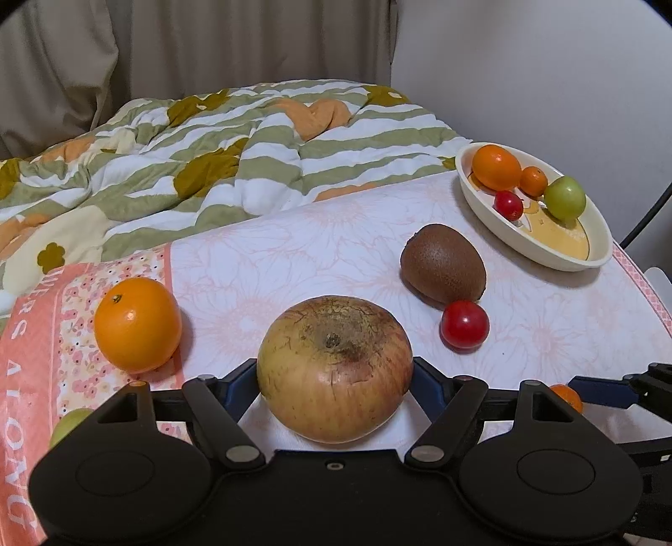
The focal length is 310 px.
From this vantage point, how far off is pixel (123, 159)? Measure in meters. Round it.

0.59m.

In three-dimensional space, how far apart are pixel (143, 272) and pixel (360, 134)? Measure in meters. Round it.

0.70m.

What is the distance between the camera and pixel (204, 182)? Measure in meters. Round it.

0.57m.

